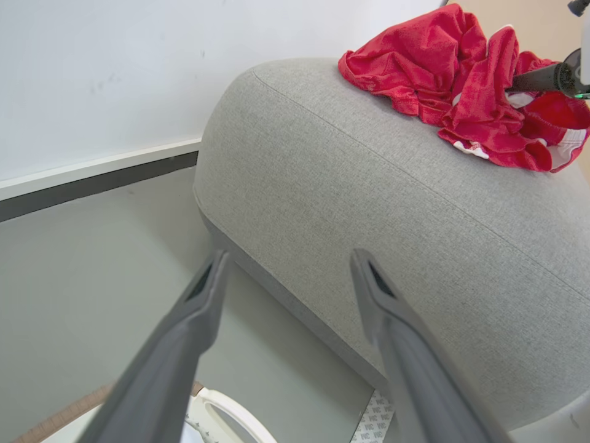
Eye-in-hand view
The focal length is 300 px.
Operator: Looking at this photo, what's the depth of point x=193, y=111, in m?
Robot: 0.64m
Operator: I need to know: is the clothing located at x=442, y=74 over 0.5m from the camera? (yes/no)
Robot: No
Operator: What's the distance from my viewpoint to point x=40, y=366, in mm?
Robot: 333mm
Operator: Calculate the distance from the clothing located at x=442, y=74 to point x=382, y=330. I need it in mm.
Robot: 358mm
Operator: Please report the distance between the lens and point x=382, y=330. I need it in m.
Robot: 0.08m
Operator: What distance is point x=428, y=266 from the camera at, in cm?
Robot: 30cm
